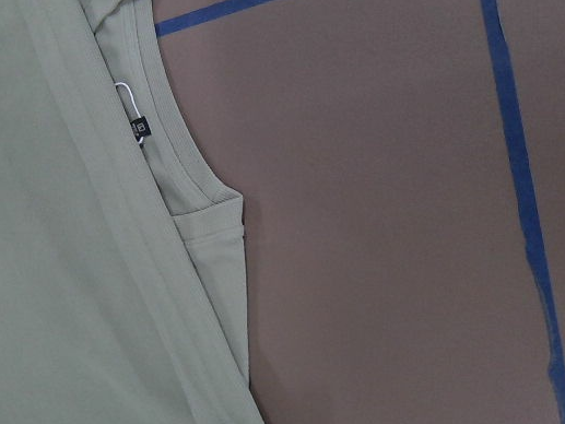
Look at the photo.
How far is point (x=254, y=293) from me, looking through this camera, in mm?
The camera is 339 millimeters from point (x=254, y=293).

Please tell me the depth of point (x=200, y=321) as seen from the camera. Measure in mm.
I'd say 351 millimeters.

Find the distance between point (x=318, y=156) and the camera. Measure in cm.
I'd estimate 32.3 centimeters.

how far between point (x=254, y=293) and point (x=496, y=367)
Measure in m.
Around 0.152 meters, point to point.

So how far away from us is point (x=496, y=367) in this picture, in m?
Looks like 0.300 meters.

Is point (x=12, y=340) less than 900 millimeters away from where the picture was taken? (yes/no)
yes

